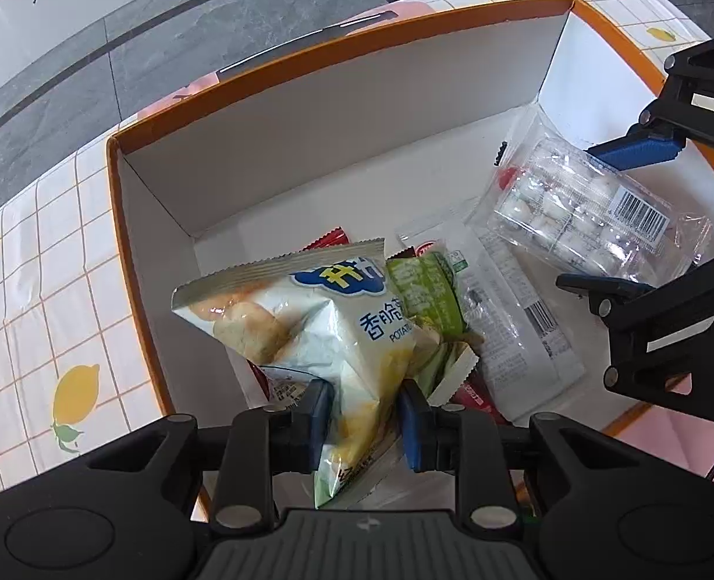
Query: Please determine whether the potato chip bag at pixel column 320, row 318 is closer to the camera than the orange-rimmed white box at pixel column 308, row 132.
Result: Yes.
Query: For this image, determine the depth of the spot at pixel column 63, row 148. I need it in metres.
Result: 0.846
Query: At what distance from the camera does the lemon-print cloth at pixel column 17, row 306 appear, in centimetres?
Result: 27.3
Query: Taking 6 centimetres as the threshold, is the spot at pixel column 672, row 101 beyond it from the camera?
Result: Yes.
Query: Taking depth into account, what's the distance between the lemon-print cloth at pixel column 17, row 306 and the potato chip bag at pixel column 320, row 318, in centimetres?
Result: 29.5
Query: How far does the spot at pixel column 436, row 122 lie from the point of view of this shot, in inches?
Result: 11.2
